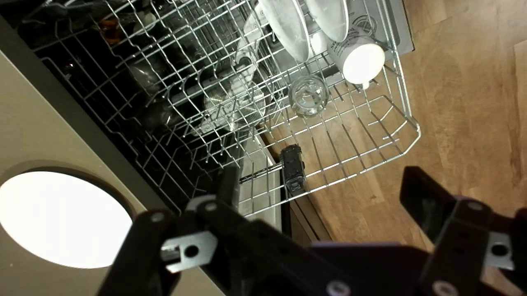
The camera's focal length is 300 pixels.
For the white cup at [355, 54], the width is 9 centimeters.
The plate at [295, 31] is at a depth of 53 centimeters.
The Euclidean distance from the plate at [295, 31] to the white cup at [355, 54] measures 12 centimeters.
